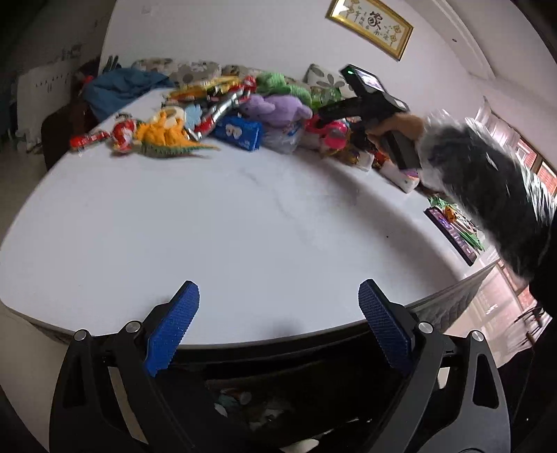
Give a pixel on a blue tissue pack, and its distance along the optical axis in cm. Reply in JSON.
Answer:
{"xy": [238, 132], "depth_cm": 30.3}

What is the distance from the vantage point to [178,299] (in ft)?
0.30

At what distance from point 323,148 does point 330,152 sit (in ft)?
0.06

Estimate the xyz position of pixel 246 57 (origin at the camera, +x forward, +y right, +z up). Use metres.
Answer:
(1.422, -0.290, 1.469)

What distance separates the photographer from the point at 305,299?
0.534 feet

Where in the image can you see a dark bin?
(279, 390)

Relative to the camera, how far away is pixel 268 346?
12.9 centimetres

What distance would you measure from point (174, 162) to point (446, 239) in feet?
1.64

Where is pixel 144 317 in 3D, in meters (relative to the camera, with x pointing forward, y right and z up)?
(0.112, -0.089, -0.059)

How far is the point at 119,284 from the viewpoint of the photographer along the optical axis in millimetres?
120

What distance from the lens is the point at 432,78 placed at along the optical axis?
171.0 cm

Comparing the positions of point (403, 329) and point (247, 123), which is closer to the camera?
point (403, 329)

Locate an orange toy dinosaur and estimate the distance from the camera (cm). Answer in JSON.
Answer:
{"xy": [167, 138], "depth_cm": 22.3}

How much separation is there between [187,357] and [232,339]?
0.03 meters

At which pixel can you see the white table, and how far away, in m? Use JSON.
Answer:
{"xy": [226, 223], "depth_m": 0.197}

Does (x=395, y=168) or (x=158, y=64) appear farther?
(x=158, y=64)

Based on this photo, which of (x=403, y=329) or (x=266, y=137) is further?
(x=266, y=137)

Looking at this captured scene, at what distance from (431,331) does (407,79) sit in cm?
284.0

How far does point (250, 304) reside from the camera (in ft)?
0.48

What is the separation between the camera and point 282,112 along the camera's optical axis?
30.1 cm

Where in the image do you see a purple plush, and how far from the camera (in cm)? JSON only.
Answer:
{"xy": [277, 108], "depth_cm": 29.9}

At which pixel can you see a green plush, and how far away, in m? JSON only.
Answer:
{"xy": [279, 82], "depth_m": 0.305}

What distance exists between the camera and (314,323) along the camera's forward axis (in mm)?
148
